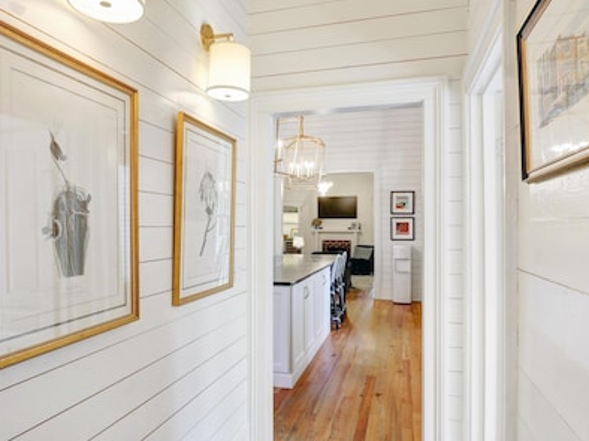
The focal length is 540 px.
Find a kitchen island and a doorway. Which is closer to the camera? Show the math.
Kitchen island: pixel (299, 313), depth: about 411.8 cm
Doorway: pixel (268, 244), depth: about 290.1 cm
Depths: 290.1 < 411.8
Closer: doorway
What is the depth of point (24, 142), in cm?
149.3
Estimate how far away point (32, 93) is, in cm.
151.6
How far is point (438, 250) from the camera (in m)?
2.633
